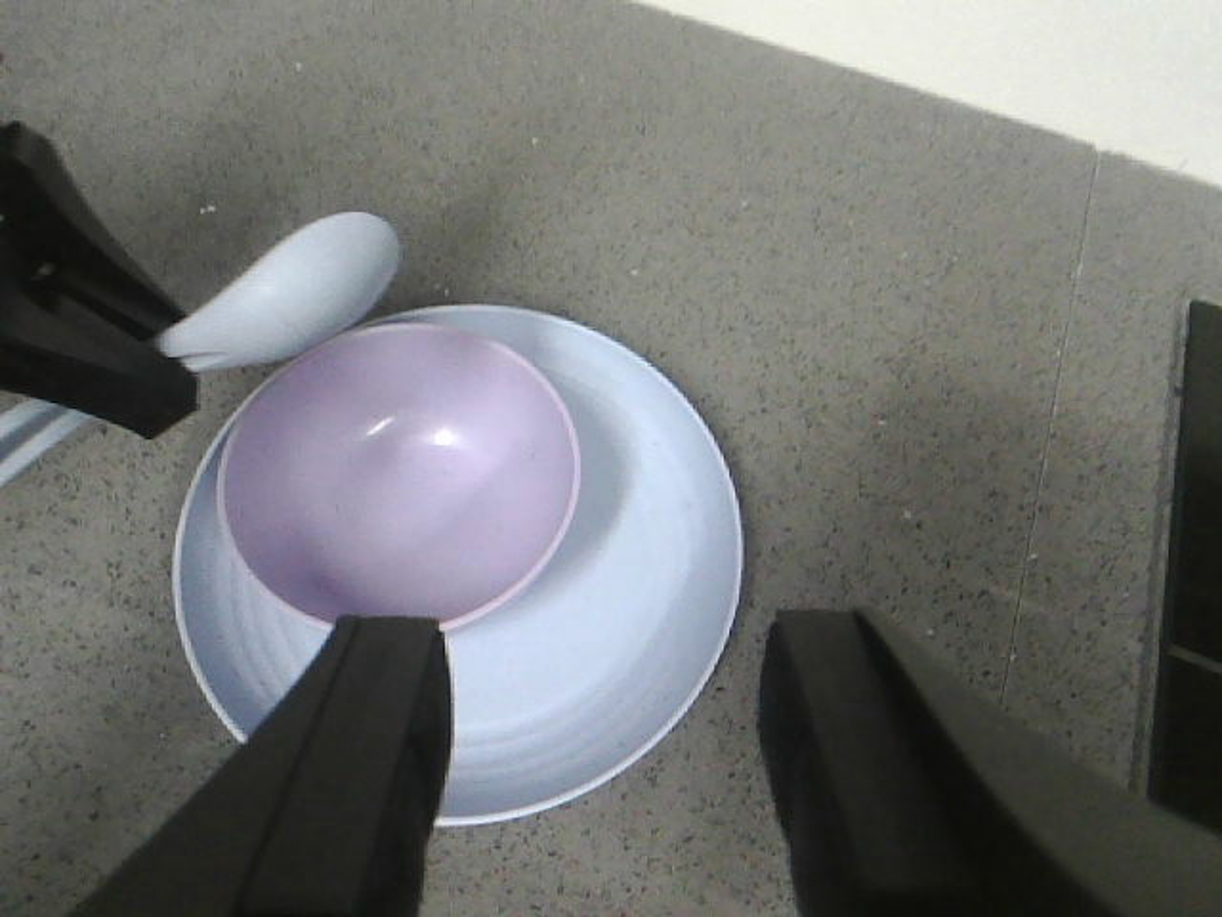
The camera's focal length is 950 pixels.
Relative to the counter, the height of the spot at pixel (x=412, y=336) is 0.055 meters.
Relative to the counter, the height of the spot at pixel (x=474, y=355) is 0.051 meters.
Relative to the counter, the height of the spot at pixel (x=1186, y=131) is 0.025 meters.
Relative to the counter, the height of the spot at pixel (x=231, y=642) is 0.016 meters.
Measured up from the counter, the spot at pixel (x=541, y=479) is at 0.031 meters.
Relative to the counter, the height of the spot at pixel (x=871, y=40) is 0.020 meters.
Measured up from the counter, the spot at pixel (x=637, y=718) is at 0.022 meters.
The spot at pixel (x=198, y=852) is 0.295 meters above the counter.
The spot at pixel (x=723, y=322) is 0.000 meters above the counter.
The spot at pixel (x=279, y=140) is 0.000 meters above the counter.
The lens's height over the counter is 0.377 meters.
